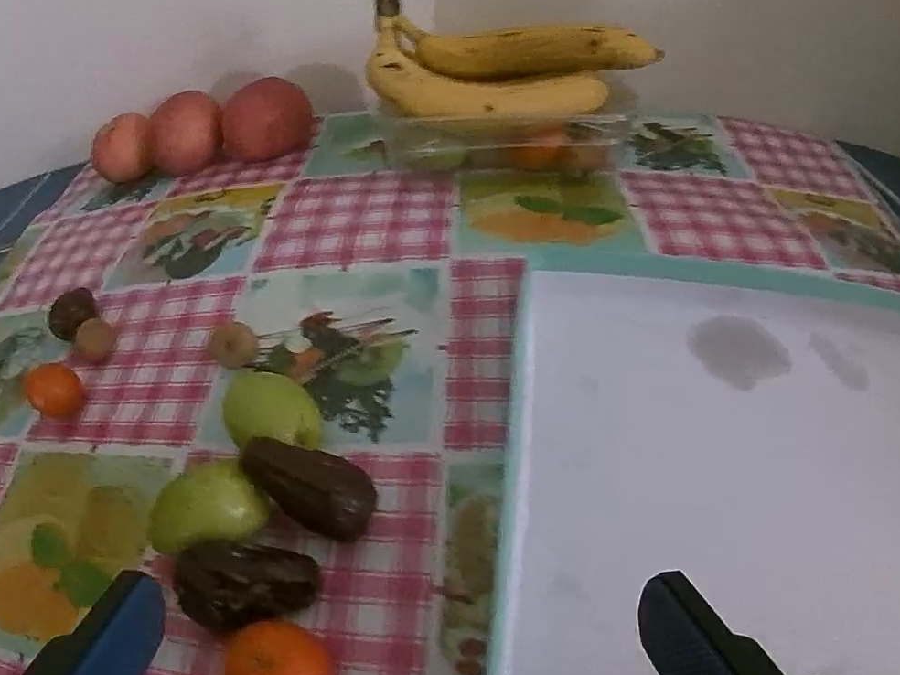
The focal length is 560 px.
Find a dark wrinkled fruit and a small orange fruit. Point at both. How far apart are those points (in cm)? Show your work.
Dark wrinkled fruit: at (321, 489), depth ~ 19.9 cm
Small orange fruit: at (52, 386), depth ~ 26.6 cm
Offset in the image plane ~ 16.7 cm
Depth offset = 26.6 - 19.9 = 6.7 cm
Distance = sqrt(offset in the image plane**2 + depth offset**2) = sqrt(16.7**2 + 6.7**2) = 18.0 cm
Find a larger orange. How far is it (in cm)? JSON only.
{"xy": [275, 667], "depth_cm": 16.5}
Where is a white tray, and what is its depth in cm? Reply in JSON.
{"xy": [819, 448], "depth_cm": 20.7}
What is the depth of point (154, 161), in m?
0.436
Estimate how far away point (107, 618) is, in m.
0.080
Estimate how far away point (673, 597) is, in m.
0.087
